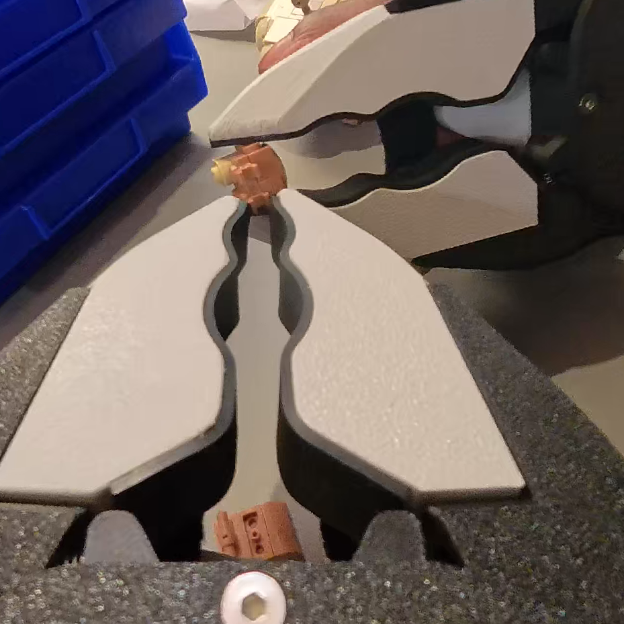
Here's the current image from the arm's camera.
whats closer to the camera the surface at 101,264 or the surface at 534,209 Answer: The surface at 534,209
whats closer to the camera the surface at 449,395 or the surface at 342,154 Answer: The surface at 449,395
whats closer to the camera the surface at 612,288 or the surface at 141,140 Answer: The surface at 612,288
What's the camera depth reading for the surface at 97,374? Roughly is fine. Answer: About 8 cm
